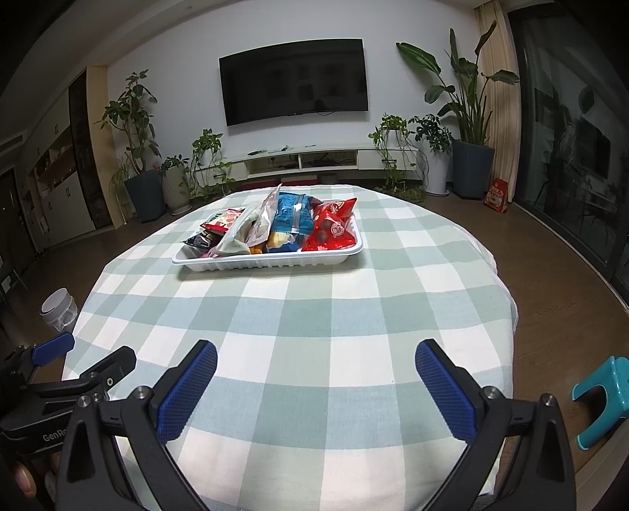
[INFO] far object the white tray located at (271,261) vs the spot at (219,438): white tray located at (271,261)
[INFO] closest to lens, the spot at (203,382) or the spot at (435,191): spot at (203,382)
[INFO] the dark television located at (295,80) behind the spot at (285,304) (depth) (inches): 56.1
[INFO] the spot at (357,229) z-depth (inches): 13.5
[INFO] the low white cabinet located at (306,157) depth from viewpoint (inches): 78.4
